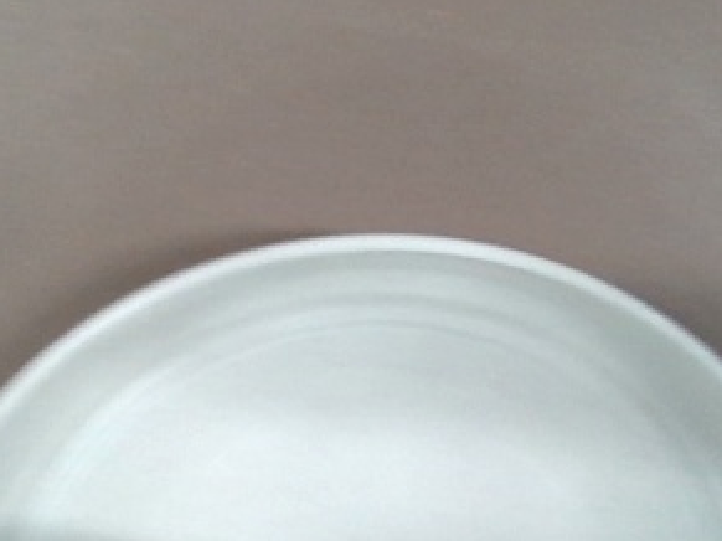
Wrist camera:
how far away is point (18, 11) from the camera in this shot
No need to be exact.
About 19 cm from the camera.
depth of point (202, 351)
No need to be exact.
About 19 cm from the camera.
Work out how far point (631, 8) is from the camera's viewpoint. No need to be exact.
Roughly 20 cm.
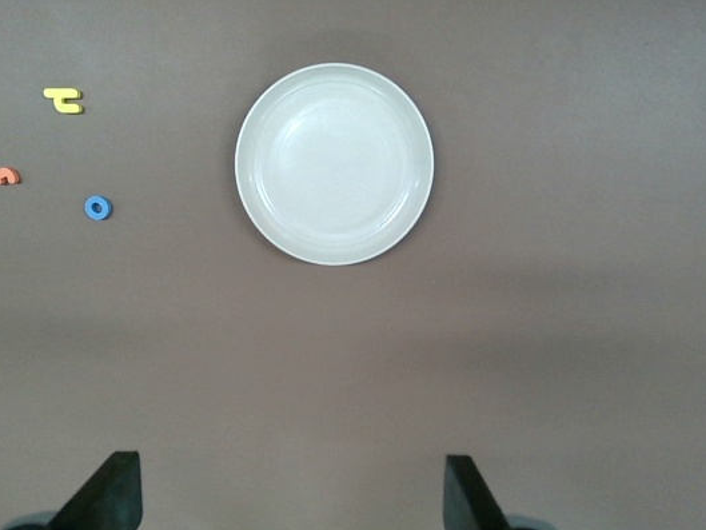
how far away is point (27, 275) from the camera in this shot
No need to be exact.
About 55 cm from the camera.
depth of point (228, 473)
No need to be exact.
About 62 cm from the camera.
Work out how far point (678, 455) is from the camera's viewpoint. No need to be exact.
Roughly 63 cm.
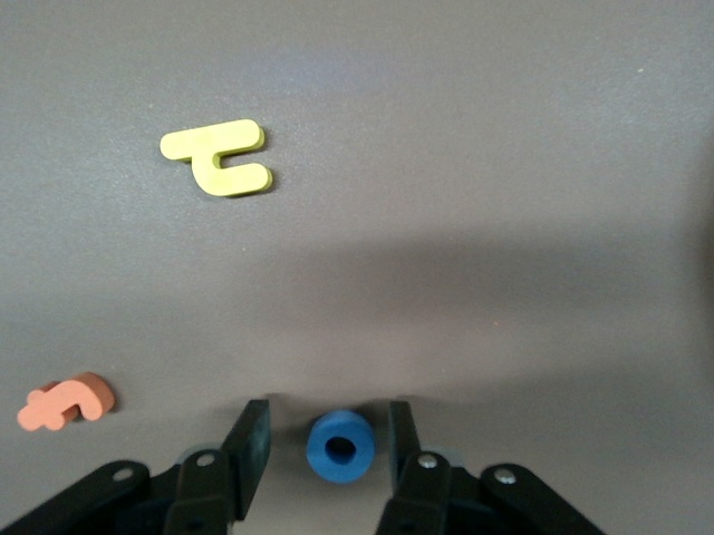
how far away is point (437, 346) from the camera in this shot
No need to be exact.
About 16 cm from the camera.
depth of point (354, 231)
No need to be exact.
About 15 cm from the camera.
Work out how far point (133, 62) is from the camera's viewpoint. No need to be exact.
Roughly 15 cm.
